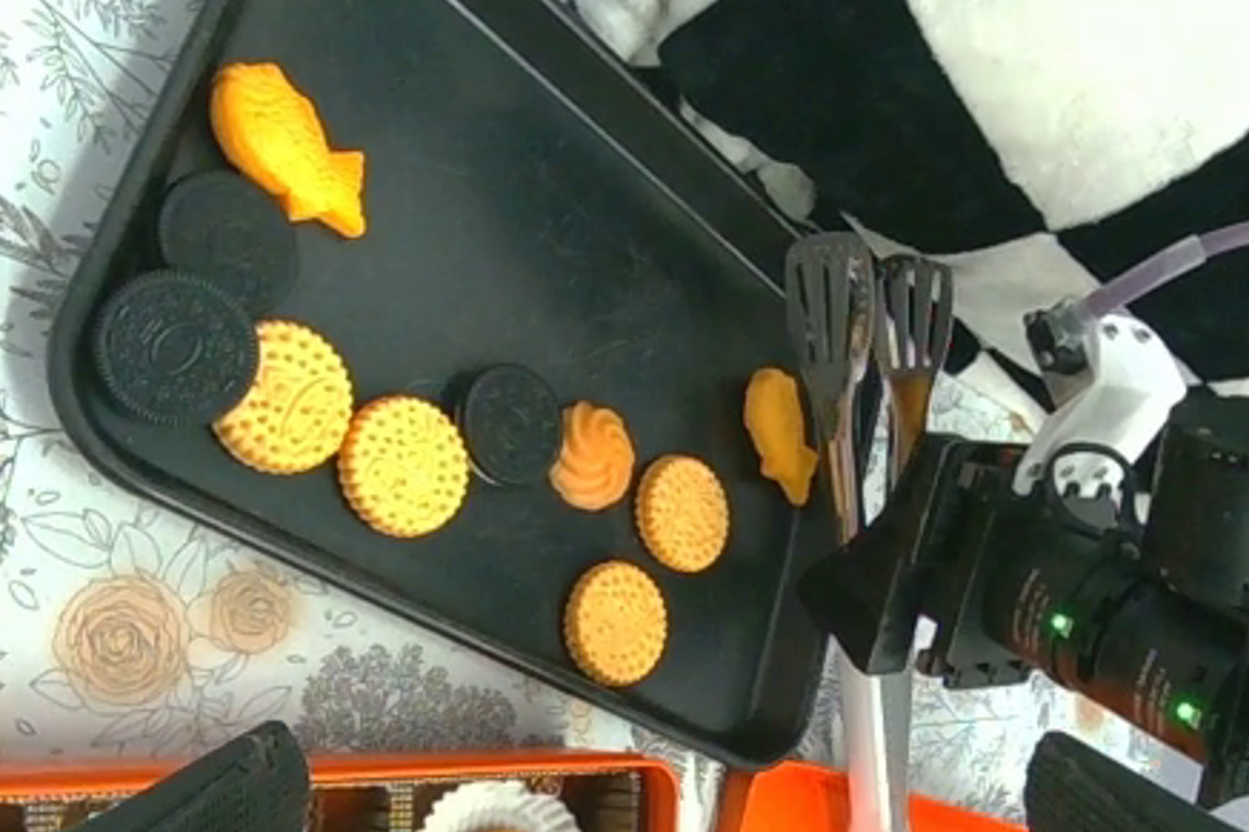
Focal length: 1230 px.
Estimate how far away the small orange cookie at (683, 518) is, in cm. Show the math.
Real span ~ 4.8 cm
Edge pixels: (683, 456), (683, 570)
Apparent span = 570 - 456 = 114 px
Depth = focal length * real span / apparent span = 1230 * 4.8 / 114 = 51.8 cm
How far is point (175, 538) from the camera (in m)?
0.375
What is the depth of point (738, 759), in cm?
52.6
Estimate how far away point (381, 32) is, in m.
0.430
